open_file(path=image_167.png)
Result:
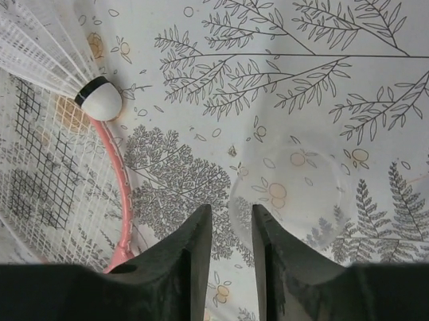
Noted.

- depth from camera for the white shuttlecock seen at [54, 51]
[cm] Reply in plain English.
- 19.8 centimeters or so.
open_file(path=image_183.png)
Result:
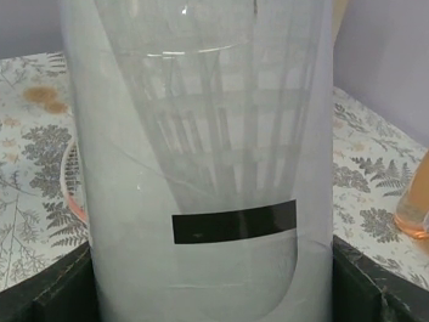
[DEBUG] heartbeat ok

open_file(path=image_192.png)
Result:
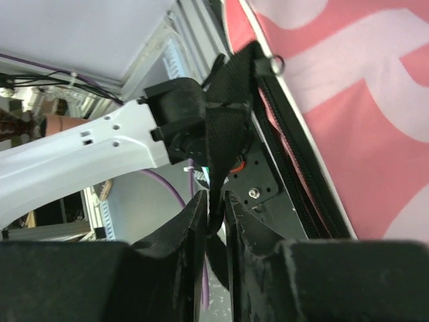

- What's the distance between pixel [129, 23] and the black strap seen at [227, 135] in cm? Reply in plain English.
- 48.8 centimeters
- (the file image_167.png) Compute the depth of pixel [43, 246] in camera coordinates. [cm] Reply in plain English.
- Close to 33.7 centimeters.
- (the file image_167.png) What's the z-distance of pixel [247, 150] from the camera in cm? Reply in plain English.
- Pixel [247, 150] sits about 19.2 centimeters away.
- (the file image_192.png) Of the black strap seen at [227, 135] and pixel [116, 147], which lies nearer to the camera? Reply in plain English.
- The black strap seen at [227, 135] is nearer.
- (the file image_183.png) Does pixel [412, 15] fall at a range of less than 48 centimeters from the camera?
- no
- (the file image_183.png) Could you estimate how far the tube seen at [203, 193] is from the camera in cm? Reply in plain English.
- It's about 9.1 centimeters away.
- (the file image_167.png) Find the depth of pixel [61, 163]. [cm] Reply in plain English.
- Maybe 28.4 centimeters.
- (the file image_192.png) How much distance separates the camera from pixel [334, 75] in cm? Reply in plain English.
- It's 12.2 centimeters away.
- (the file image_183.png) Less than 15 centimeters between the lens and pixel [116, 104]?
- yes
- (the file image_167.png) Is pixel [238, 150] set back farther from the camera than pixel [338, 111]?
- yes
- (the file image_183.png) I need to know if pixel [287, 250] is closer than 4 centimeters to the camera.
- no
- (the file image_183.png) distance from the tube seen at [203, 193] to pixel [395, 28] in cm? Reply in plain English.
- approx 74.2 centimeters
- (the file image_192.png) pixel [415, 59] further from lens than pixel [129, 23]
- no
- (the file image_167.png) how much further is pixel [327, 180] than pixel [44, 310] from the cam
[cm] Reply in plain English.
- Approximately 14.0 centimeters.
